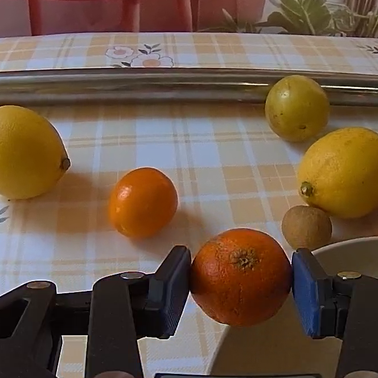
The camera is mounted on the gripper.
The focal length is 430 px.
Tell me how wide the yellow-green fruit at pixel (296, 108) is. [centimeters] 4.7
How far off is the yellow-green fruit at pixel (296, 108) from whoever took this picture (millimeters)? 290
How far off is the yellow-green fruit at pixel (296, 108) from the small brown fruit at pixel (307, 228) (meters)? 0.094
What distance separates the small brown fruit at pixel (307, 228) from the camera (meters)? 0.229
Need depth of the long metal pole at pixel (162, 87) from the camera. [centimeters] 31.7
